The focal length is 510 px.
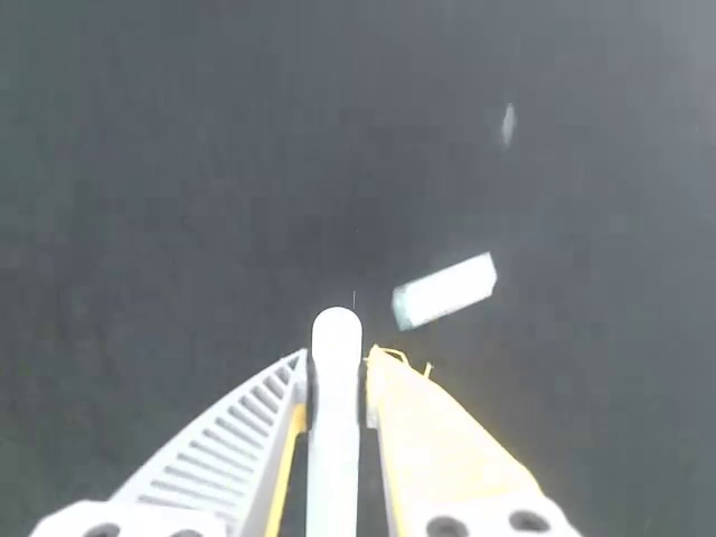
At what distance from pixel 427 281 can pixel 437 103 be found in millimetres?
112

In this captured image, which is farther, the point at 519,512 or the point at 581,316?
the point at 581,316

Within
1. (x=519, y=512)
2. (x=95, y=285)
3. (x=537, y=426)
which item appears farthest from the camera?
(x=537, y=426)

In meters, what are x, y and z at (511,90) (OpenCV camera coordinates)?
(0.111, -0.116, 0.341)

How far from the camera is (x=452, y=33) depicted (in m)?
0.328

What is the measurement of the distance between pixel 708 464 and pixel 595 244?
18.3cm

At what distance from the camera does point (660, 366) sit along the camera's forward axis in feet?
1.187

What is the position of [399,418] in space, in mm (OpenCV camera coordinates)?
(12, 33, 108)

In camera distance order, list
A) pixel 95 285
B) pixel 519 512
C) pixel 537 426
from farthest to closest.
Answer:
pixel 537 426 > pixel 95 285 > pixel 519 512

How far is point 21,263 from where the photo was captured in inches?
8.48

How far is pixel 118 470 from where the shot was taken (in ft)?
0.714

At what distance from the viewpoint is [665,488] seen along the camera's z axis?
0.345 meters

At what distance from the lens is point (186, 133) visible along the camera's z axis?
0.823 feet

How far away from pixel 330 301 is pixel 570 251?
178 millimetres

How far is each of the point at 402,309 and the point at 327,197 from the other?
7.5 centimetres

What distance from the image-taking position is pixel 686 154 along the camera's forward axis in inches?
16.05

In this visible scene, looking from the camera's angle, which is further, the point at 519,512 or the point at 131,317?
the point at 131,317

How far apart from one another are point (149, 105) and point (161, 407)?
142 millimetres

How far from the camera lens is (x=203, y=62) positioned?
260mm

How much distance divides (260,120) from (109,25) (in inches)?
3.22

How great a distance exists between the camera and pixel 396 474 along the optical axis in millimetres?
92

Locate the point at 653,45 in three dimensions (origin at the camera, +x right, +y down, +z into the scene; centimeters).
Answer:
(25.0, -17.7, 41.2)

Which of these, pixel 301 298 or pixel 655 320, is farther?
pixel 655 320
